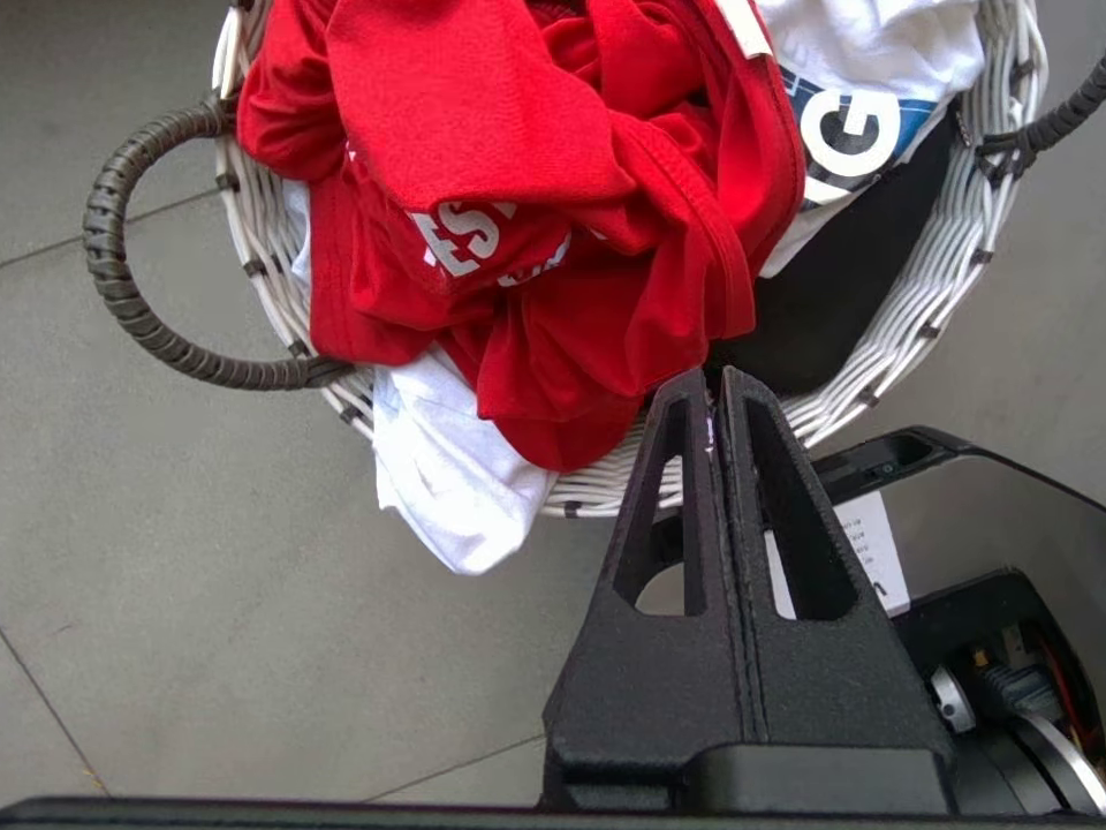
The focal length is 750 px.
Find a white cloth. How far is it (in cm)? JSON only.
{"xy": [467, 491], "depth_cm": 35.7}
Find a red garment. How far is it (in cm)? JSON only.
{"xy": [548, 165], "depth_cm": 22.2}
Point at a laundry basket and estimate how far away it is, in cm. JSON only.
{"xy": [1005, 136], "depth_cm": 34.1}
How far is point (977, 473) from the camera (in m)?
0.492
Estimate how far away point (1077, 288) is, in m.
0.721
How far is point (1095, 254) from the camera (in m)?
0.714
